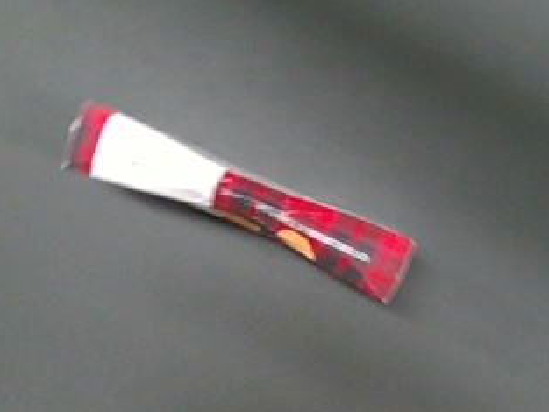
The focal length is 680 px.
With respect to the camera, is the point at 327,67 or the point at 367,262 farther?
the point at 327,67

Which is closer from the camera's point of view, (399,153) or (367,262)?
(367,262)

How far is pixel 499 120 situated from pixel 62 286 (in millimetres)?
349

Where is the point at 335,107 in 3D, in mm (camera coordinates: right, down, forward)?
(45, -70, 504)

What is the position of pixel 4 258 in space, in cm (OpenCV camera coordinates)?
(-20.6, 4.1, 52.7)

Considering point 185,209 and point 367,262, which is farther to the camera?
point 185,209

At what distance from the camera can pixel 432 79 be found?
0.50 m

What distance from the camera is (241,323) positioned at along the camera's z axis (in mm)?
514

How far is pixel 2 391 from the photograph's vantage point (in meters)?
0.53

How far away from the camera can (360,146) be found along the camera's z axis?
504 millimetres

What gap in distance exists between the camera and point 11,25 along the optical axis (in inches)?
20.51

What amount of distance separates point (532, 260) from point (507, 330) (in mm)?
56

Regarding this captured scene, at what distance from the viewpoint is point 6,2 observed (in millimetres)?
521

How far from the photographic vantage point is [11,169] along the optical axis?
52.4 cm

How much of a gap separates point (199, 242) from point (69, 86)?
5.82 inches

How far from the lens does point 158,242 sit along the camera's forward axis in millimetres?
517

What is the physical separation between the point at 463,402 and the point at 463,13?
28.6 centimetres

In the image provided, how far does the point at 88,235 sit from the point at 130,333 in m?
0.08

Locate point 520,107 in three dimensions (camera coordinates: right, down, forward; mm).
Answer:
(177, -70, 494)

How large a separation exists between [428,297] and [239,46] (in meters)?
0.23

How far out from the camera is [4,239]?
0.53m
